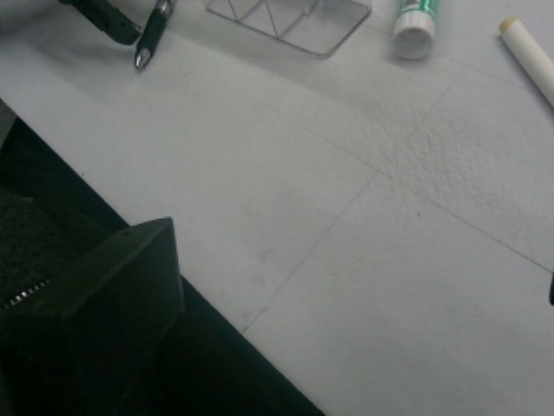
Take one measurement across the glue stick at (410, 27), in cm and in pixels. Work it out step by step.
True size ~ 2.2 cm
Edges: (396, 26), (434, 30)
Apparent size = sqrt((434 - 396)**2 + (30 - 26)**2) = 38 px
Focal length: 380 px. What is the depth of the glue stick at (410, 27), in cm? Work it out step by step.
Distance = focal length * true size / apparent size = 380 * 2.2 / 38 = 22.0 cm
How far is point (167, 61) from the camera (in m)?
0.28
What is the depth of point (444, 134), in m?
0.21
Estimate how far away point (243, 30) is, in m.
0.28
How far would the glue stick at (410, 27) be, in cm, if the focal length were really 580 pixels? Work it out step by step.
Distance = focal length * true size / apparent size = 580 * 2.2 / 38 = 33.6 cm
